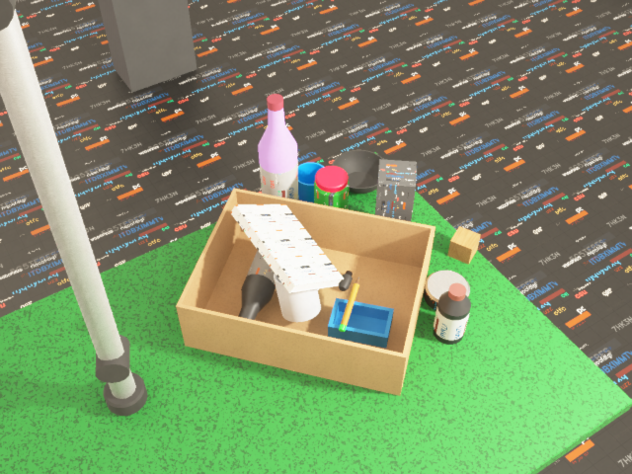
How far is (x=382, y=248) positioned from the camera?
1.49m

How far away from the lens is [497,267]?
2702mm

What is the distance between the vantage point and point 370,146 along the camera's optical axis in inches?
123.58

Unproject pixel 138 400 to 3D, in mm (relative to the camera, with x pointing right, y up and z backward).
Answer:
(-299, -275, -1274)

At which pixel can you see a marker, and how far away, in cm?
[349,305], 137.5 cm

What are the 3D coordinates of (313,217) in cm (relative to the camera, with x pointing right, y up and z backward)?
(-0.5, 3.8, -148.0)

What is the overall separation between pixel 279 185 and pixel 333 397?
1.430ft

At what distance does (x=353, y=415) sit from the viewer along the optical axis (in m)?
1.29

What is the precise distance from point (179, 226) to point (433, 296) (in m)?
1.61

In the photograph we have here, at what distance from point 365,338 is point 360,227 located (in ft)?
0.73

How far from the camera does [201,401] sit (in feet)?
4.29

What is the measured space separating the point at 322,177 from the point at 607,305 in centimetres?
153.2

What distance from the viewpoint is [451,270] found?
1.50 meters

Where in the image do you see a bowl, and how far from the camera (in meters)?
(359, 170), 1.689 meters

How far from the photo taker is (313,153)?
3111 millimetres

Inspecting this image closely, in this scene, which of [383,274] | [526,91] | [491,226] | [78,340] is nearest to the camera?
[78,340]

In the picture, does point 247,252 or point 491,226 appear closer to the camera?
point 247,252

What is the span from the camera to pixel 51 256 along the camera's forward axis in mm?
2740

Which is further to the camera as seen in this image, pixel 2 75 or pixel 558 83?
pixel 558 83
